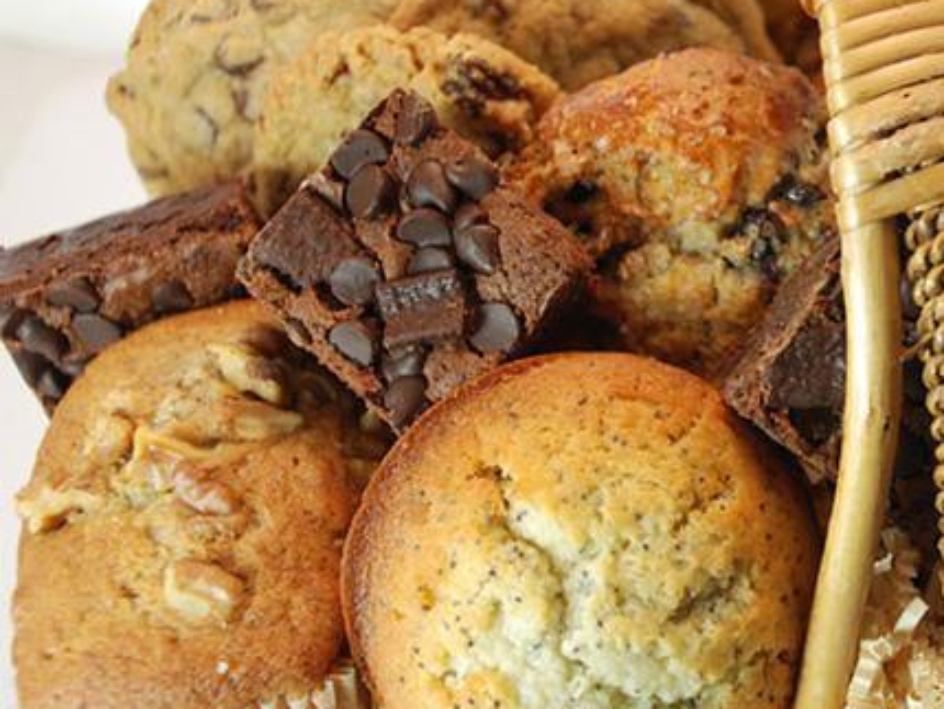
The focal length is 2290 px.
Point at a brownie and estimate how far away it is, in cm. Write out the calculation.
Pixel: (411, 262)
Endpoints: (257, 240), (578, 288)
Apparent size = √((578 - 257)² + (288 - 240)²) = 325 px
Real size ≈ 6.3 cm
Distance = focal length × real size / apparent size = 2290 × 6.3 / 325 = 44.4 cm
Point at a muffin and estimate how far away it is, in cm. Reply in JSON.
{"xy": [189, 569], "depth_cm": 43.3}
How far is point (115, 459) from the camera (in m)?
0.456
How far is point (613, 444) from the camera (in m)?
0.413
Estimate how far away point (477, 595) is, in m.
0.405
